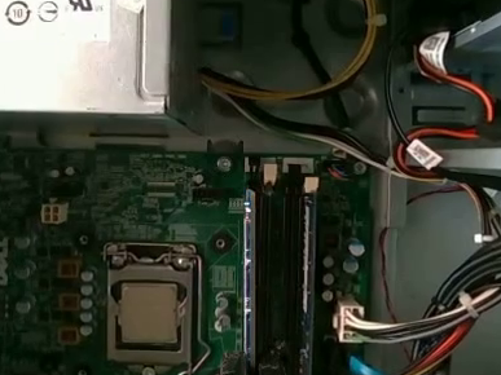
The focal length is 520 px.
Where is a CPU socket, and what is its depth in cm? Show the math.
Pixel: (149, 276)
Edges: (152, 243), (152, 365)
Span in the image = 365 - 243 = 122 px
True span ≈ 6.6 cm
Depth = focal length · true span / span in the image = 520 · 6.6 / 122 = 28.1 cm
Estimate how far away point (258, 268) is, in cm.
27.3
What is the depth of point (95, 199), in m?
0.280
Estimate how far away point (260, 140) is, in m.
0.284
